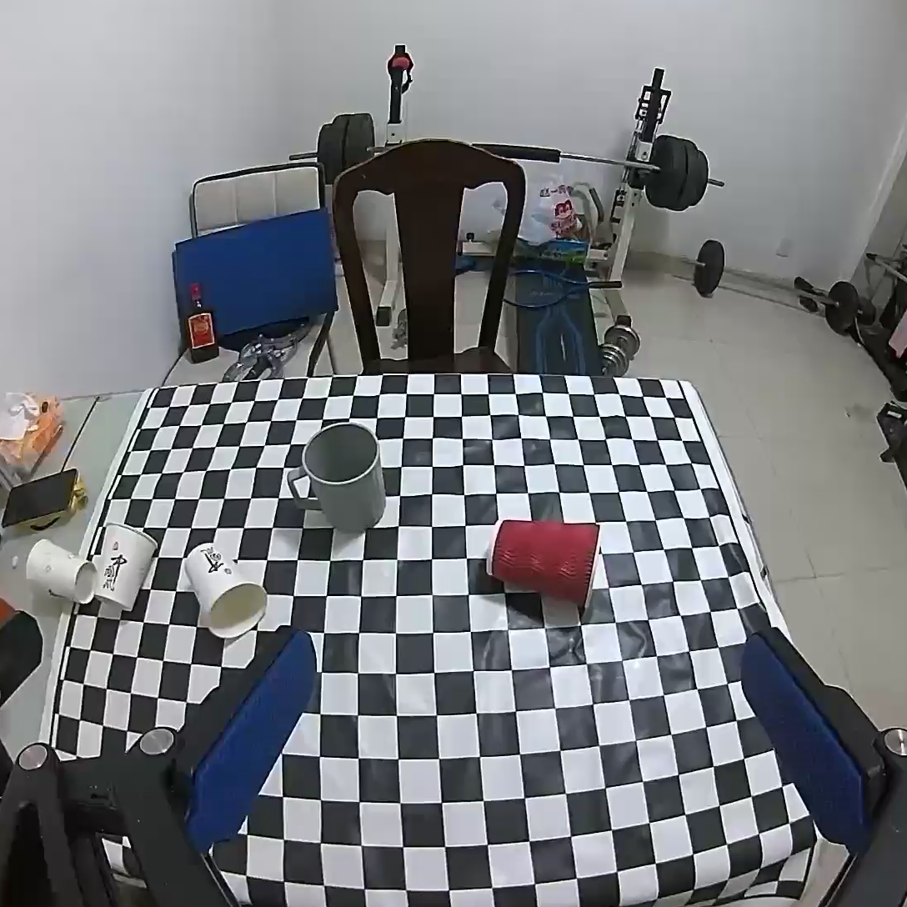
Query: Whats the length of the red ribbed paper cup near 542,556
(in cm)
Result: Roughly 10.5 centimetres at its longest.
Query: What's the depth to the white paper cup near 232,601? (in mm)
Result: 451 millimetres from the camera.
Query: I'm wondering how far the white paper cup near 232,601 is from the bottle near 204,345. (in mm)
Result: Estimated: 978 millimetres.
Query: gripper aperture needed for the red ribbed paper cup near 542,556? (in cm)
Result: Probably around 7.1 centimetres.
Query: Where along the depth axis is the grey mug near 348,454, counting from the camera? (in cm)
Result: 54.7 centimetres, roughly.
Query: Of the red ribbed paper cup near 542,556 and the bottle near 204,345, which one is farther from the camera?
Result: The bottle is deeper.
